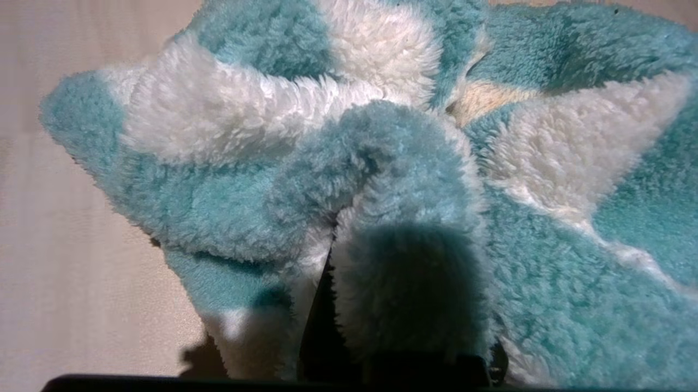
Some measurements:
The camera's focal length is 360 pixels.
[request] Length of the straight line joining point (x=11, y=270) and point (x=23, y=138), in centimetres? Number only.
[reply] 5.0
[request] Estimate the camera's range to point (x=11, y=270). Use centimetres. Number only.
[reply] 11.7
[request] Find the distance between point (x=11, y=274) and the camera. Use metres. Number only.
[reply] 0.117
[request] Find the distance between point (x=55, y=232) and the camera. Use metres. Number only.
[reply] 0.123
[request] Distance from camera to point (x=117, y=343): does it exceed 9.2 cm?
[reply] Yes
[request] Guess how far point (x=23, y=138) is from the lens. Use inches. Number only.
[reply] 5.1
